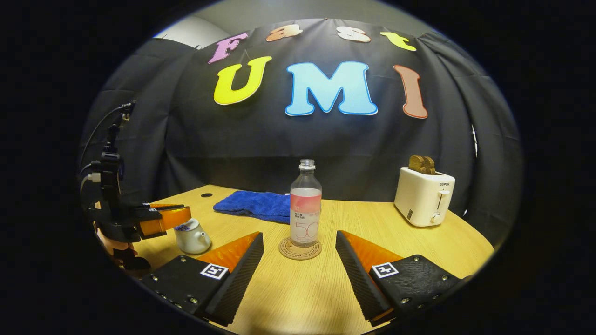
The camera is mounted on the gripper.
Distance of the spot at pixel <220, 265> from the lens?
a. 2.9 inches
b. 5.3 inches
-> a
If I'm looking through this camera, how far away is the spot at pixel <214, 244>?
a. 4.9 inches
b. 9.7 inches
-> b
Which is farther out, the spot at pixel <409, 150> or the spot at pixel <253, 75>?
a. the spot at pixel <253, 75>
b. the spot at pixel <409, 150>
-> a
